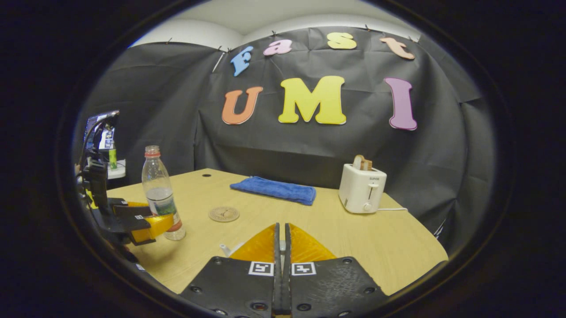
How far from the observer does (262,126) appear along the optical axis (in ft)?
2.605

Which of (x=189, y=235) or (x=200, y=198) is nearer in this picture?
(x=189, y=235)

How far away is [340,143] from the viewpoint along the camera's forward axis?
616 mm

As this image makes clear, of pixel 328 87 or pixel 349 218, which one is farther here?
pixel 328 87

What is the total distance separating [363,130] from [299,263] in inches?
25.41

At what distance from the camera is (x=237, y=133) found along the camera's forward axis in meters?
0.861

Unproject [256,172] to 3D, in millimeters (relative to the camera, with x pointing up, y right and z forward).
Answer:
(-67, -162, 821)

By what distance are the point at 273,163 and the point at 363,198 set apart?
0.510 m

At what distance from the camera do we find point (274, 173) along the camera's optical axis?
0.775 meters

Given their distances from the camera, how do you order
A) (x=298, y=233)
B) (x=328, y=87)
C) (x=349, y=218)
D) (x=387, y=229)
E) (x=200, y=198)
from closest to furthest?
1. (x=298, y=233)
2. (x=387, y=229)
3. (x=349, y=218)
4. (x=200, y=198)
5. (x=328, y=87)

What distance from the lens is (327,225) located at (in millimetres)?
353

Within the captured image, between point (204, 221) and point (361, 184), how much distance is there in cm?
47.9

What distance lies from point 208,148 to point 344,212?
1.018 m

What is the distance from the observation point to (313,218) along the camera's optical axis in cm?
39.1

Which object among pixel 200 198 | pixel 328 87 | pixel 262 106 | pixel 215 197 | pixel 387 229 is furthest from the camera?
pixel 262 106

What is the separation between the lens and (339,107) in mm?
599

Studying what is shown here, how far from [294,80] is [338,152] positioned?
531mm

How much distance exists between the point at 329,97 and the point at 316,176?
461 mm

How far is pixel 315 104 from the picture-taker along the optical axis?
65.7cm

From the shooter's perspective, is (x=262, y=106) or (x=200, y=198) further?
(x=262, y=106)

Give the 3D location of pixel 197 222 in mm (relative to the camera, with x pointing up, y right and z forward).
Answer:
(-183, -233, 294)

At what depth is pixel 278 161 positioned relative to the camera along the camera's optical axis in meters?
0.755

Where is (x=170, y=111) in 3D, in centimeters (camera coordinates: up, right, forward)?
(47.8, -92.8, 78.6)
